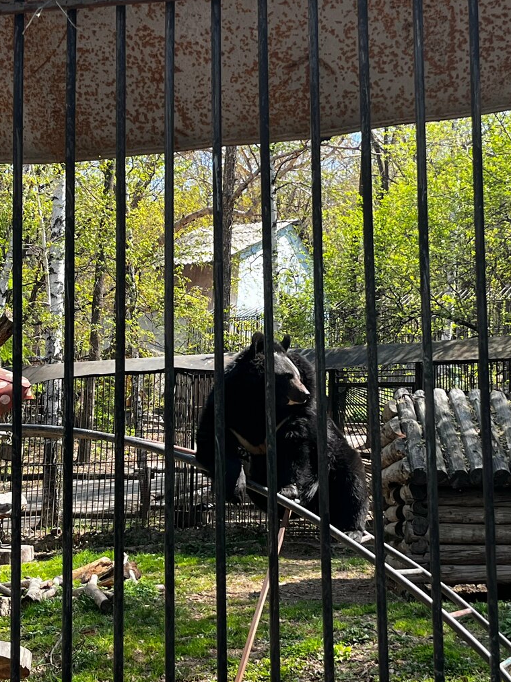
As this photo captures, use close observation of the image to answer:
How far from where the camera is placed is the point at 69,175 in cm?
204

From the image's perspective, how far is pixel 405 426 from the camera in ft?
29.0

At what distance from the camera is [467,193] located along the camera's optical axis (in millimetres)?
18278

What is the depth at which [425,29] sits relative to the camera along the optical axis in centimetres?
242

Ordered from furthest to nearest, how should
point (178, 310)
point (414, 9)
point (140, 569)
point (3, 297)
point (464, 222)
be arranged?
point (178, 310)
point (464, 222)
point (3, 297)
point (140, 569)
point (414, 9)

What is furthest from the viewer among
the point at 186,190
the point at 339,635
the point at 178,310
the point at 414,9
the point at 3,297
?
the point at 186,190

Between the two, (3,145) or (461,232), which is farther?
(461,232)

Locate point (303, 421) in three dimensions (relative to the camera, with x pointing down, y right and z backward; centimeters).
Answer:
(70, 42, -584)

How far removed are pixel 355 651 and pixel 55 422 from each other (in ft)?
28.2

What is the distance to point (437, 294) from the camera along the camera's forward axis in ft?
63.3

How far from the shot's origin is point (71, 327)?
6.63 feet

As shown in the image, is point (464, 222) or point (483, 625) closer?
point (483, 625)

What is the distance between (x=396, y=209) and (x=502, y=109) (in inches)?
716

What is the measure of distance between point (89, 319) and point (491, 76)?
2377 centimetres

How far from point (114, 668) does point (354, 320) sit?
20902mm

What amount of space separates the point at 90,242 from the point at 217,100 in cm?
1710

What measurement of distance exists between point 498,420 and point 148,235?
1671 centimetres

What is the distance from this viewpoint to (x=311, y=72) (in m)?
1.85

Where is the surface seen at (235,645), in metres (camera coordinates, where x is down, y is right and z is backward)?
(3.22, -0.21, -7.13)

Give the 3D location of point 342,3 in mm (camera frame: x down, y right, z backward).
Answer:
(-1181, 304, -2359)

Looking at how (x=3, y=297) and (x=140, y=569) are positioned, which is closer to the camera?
(x=140, y=569)

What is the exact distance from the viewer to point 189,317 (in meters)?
23.5

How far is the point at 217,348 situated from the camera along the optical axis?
6.23ft
